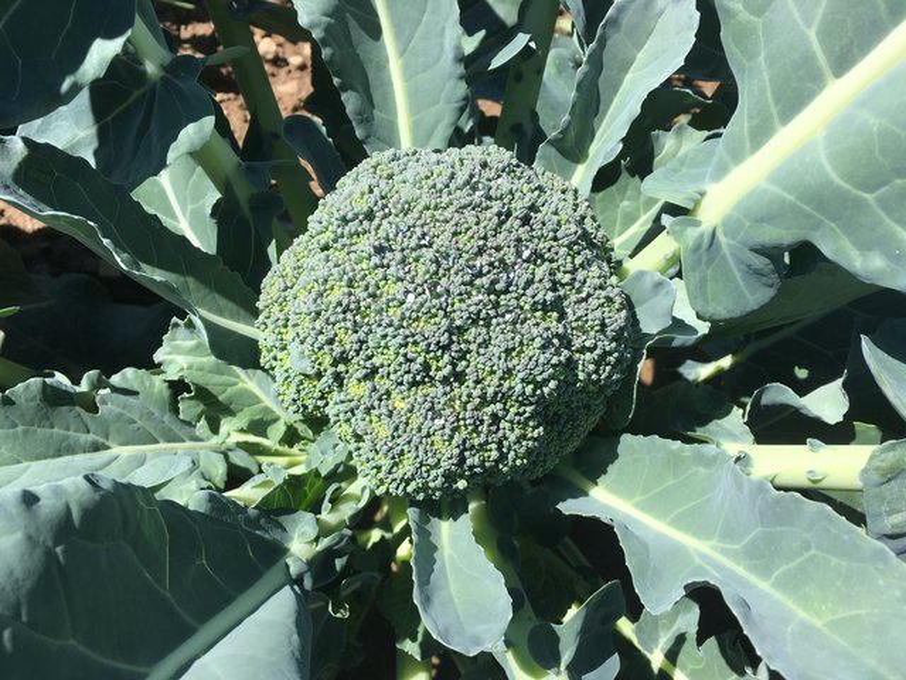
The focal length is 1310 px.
Input: What's the 3D distance the leaf stem at (803, 463) to the broccoli crown at (449, 320)?
[A] 8 cm [B] 17 cm [C] 12 cm [D] 6 cm
Output: [B] 17 cm
Input: Depth check: which is nearer the camera, the leaf stem at (803, 463) or the spot at (518, 70)?
[A] the leaf stem at (803, 463) [B] the spot at (518, 70)
Output: [A] the leaf stem at (803, 463)
Input: Quick one: depth of the spot at (217, 404)?
[A] 38 cm [B] 174 cm [C] 104 cm [D] 63 cm
Output: [D] 63 cm
Input: From this vantage point, how far off is the broccoli crown at (449, 320)?
[A] 28 cm [B] 54 cm [C] 197 cm [D] 103 cm
Output: [B] 54 cm
